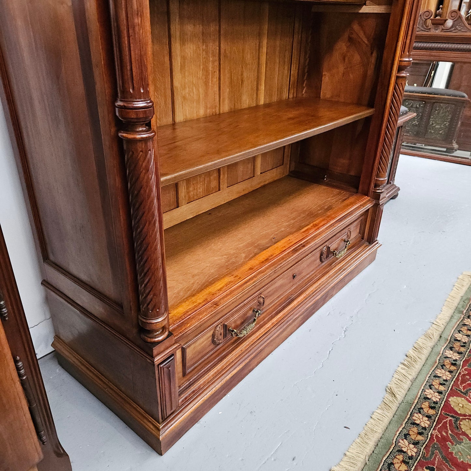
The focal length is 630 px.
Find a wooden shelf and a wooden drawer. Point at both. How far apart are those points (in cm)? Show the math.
Wooden shelf: at (246, 134), depth ≈ 229.9 cm
Wooden drawer: at (267, 299), depth ≈ 246.2 cm
Difference in the image plane ≈ 62.4 cm
Depth difference = 246.2 - 229.9 = 16.3 cm
Total distance = √(difference in the image plane² + depth difference²) = √(62.4² + 16.3²) = 64.5 cm
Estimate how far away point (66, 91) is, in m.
1.843
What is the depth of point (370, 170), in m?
2.901
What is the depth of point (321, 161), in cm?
309.7
